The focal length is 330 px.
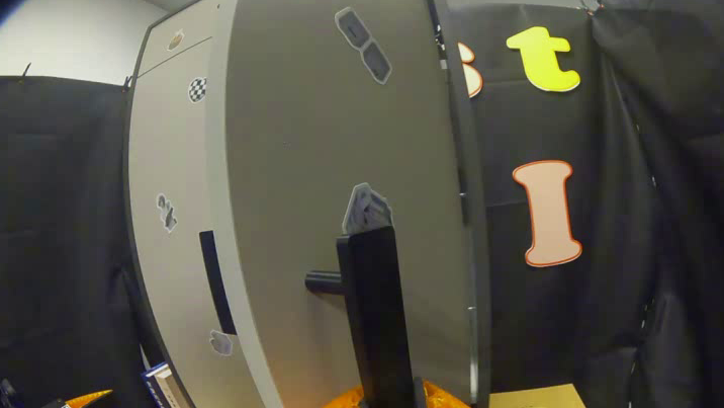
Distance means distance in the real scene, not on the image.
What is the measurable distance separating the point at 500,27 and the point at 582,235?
76.1 cm

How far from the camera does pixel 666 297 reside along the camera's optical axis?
1.816 ft

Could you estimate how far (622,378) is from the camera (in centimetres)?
60.1

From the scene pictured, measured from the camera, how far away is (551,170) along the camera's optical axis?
2.469 ft

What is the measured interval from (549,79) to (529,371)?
971mm

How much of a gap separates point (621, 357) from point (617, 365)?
32 mm

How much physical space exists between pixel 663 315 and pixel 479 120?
32.17 inches

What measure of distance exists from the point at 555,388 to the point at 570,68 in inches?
42.63

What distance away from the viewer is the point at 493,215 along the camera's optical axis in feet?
2.55

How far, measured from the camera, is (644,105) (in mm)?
584

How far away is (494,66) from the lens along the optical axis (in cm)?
81.1

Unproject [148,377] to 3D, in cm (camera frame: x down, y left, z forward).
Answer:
(30.5, 37.7, 38.3)

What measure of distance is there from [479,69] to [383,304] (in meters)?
0.92

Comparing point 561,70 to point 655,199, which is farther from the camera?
point 561,70

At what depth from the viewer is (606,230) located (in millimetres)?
697

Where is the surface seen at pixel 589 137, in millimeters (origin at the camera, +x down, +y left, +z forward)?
(-239, -619, 729)

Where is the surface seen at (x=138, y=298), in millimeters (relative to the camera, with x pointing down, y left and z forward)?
(341, 828, 924)

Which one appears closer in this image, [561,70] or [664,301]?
[664,301]

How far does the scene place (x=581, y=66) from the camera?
74.1cm

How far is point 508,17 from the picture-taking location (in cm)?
81.7
